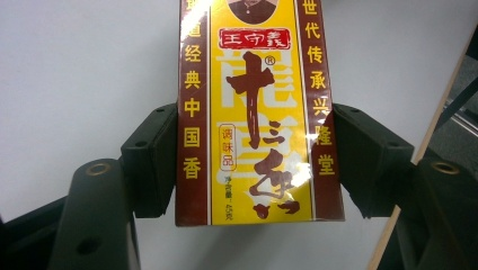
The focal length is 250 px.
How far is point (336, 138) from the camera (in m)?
0.082
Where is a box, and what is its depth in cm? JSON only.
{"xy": [257, 169], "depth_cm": 7.6}
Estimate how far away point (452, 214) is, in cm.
4.6
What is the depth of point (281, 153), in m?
0.078
